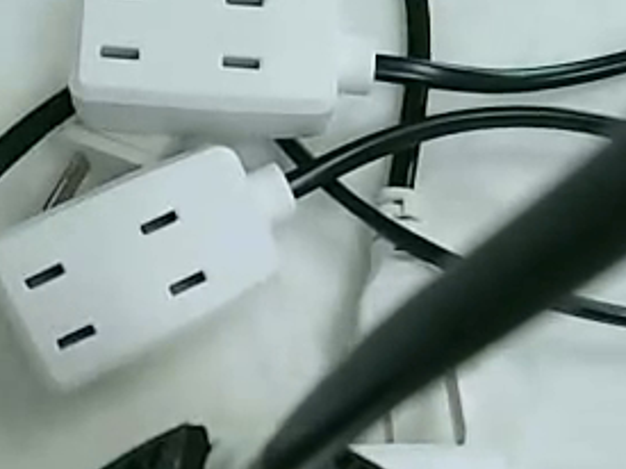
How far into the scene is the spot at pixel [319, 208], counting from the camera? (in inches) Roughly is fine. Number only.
8
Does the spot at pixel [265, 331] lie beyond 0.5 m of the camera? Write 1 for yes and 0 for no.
0
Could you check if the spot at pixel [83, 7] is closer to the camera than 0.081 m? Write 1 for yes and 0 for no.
0
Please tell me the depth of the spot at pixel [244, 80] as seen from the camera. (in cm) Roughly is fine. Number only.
19
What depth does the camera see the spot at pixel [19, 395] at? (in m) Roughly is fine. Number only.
0.20
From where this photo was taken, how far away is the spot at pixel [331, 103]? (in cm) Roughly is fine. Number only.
19
